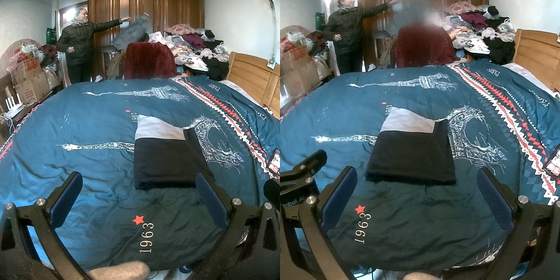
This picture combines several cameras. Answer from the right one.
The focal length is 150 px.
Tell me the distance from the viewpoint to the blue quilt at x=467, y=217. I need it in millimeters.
299 millimeters
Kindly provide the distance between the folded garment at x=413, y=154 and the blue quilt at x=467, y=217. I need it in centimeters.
24.3 centimeters
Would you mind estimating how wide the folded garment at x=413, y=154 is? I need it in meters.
0.253 meters
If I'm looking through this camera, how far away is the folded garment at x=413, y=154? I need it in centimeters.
45.1 centimeters
